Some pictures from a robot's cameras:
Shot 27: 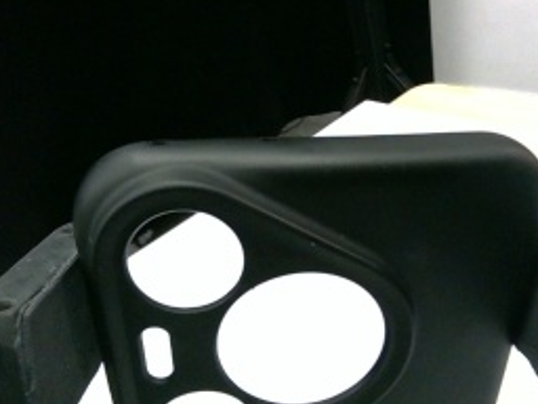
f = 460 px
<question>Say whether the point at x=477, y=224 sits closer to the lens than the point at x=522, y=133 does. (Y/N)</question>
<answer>Y</answer>
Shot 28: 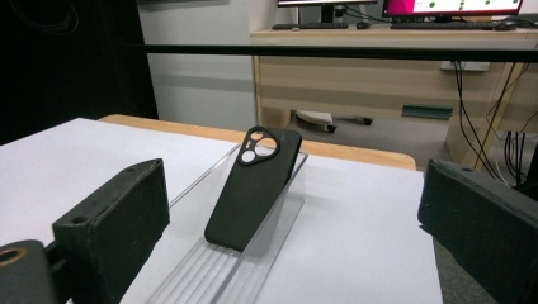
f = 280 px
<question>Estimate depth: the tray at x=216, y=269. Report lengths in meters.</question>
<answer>0.283 meters</answer>
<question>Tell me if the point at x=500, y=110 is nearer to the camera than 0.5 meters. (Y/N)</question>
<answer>N</answer>
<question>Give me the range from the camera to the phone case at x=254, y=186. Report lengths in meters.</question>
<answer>0.329 meters</answer>
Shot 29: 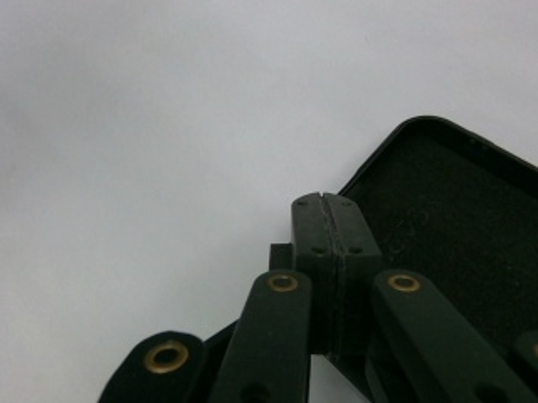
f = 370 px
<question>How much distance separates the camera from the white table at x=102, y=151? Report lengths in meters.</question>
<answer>0.155 meters</answer>
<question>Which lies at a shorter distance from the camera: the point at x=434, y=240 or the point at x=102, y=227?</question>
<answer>The point at x=434, y=240</answer>
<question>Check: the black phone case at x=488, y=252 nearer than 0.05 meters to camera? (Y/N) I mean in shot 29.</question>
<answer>N</answer>
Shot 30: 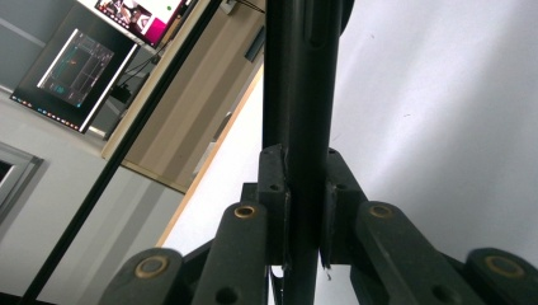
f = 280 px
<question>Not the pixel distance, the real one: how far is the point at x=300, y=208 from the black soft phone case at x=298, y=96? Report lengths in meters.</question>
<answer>0.033 meters</answer>
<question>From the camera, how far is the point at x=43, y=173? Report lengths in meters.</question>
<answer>1.149 meters</answer>
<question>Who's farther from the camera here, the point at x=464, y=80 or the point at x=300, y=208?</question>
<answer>The point at x=464, y=80</answer>
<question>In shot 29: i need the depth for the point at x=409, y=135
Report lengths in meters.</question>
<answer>0.120 meters</answer>
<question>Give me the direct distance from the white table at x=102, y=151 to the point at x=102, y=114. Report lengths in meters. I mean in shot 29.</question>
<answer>0.020 meters</answer>
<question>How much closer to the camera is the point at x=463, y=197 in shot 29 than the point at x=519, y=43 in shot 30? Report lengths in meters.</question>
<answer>0.055 meters</answer>
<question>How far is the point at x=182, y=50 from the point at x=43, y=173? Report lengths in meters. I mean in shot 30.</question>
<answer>0.785 meters</answer>
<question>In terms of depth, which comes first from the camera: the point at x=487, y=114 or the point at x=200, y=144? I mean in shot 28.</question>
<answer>The point at x=200, y=144</answer>
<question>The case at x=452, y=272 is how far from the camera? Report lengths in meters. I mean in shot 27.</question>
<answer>0.082 meters</answer>
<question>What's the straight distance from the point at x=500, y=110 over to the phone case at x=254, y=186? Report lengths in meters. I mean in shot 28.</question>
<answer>1.408 meters</answer>
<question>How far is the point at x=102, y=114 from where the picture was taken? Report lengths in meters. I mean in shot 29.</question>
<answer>0.164 meters</answer>
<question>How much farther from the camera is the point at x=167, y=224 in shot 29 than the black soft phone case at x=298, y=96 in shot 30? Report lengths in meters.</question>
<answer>0.058 meters</answer>
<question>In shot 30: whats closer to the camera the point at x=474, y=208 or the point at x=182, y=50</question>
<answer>The point at x=474, y=208</answer>
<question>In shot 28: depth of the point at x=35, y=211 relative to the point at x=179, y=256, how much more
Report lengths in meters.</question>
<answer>0.088 meters</answer>
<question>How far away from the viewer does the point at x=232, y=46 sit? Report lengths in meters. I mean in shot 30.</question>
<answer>1.487 meters</answer>
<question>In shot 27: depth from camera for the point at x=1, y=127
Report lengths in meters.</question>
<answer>1.005 meters</answer>
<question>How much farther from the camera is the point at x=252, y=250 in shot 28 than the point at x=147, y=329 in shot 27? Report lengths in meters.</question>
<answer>0.140 meters</answer>
